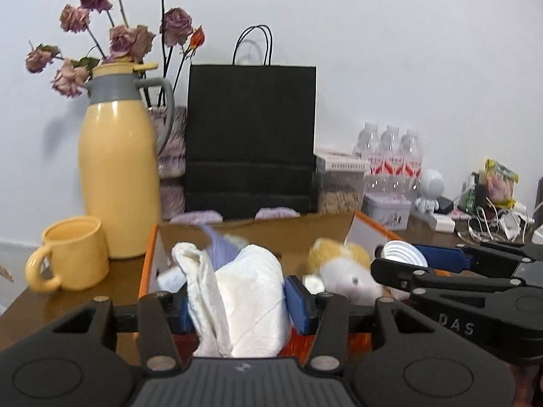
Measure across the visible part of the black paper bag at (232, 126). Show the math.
Real size ≈ 25.0 cm
Edge pixels: (186, 125), (313, 130)
Apparent size = sqrt((313 - 186)^2 + (130 - 125)^2) = 127 px
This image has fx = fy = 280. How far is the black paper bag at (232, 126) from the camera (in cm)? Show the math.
Depth = focal length * real size / apparent size = 280 * 25.0 / 127 = 55.1 cm
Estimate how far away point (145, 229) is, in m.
0.435
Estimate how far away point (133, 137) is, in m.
0.386
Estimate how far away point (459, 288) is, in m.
0.106
